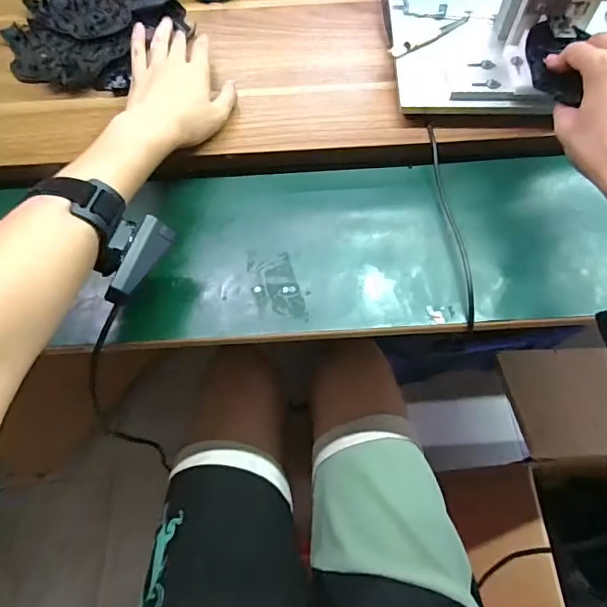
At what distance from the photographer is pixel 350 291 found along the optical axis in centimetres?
42.5

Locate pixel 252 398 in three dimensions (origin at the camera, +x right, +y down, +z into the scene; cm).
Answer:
(-6.3, 11.0, 59.9)

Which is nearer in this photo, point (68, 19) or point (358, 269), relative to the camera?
point (358, 269)

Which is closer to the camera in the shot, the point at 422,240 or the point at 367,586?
the point at 422,240

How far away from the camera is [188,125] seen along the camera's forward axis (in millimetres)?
415

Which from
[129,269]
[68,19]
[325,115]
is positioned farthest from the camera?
[68,19]

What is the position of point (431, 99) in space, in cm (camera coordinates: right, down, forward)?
(12.9, -20.6, 43.9)

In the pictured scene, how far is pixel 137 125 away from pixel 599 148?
1.208ft

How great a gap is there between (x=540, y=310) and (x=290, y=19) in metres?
0.452

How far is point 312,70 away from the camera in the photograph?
49.7cm

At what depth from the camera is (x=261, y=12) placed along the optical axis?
1.805 feet

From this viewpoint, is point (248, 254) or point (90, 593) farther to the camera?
point (90, 593)

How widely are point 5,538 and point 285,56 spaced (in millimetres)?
967

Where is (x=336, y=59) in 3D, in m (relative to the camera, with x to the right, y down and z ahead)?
(0.038, -0.286, 0.503)

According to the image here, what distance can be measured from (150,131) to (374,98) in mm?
236

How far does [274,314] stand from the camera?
416 mm

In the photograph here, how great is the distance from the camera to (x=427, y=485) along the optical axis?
51.3 cm

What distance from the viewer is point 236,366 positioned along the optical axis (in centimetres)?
60.2

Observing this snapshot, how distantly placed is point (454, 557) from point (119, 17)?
69.0 cm

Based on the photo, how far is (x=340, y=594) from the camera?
49.2cm

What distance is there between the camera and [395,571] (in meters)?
0.460

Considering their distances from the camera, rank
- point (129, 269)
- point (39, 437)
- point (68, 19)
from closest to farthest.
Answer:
point (129, 269)
point (68, 19)
point (39, 437)

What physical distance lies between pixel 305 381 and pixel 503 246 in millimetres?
278
